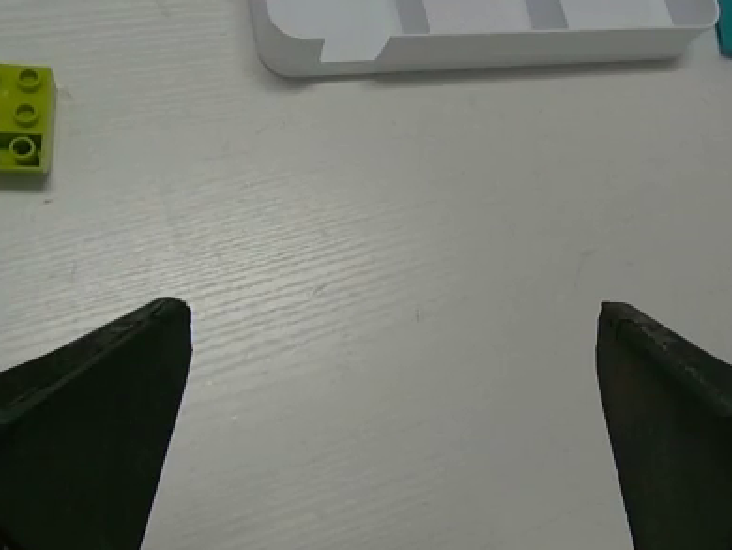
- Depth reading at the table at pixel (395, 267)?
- 0.356 meters
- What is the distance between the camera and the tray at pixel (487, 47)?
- 0.376 meters
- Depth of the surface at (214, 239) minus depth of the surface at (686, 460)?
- 0.240 meters
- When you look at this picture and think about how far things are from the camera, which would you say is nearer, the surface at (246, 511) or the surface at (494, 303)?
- the surface at (246, 511)
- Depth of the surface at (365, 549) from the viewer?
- 0.321 meters
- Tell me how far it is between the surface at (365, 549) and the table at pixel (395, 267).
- 0.126 meters
